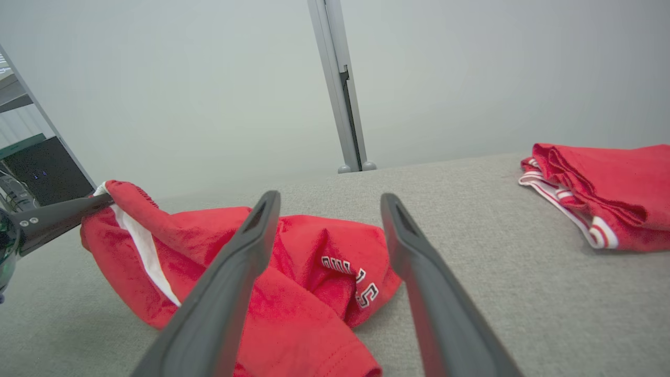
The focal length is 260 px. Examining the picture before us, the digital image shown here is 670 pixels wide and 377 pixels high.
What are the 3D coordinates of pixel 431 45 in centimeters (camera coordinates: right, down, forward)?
(20.9, -30.0, 54.6)

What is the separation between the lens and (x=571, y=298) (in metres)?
0.174

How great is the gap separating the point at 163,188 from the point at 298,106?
23.97 inches

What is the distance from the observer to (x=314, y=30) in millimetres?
568

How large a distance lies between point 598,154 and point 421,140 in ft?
1.328

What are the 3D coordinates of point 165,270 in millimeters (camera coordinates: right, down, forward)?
(-150, 76, 223)

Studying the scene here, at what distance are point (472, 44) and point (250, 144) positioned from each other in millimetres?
605

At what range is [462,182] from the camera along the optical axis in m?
0.329

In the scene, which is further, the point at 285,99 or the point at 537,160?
the point at 285,99

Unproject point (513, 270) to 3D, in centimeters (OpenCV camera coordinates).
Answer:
(14.4, 6.9, 20.2)

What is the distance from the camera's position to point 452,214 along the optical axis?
10.76 inches

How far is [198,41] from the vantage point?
621 millimetres

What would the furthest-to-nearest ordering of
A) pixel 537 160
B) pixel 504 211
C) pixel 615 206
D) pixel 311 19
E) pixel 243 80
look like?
pixel 243 80, pixel 311 19, pixel 537 160, pixel 504 211, pixel 615 206

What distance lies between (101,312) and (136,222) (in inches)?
4.80

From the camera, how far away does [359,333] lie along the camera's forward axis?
18.7cm

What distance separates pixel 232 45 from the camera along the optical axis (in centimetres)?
61.4

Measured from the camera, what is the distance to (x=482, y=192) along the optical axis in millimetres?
300

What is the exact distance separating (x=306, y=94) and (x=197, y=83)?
11.96 inches

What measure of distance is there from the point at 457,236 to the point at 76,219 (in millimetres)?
345

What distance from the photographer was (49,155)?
64.73 inches

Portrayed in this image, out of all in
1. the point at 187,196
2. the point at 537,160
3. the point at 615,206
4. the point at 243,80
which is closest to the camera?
the point at 615,206

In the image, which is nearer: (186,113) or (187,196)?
(187,196)

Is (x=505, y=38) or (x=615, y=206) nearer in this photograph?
(x=615, y=206)
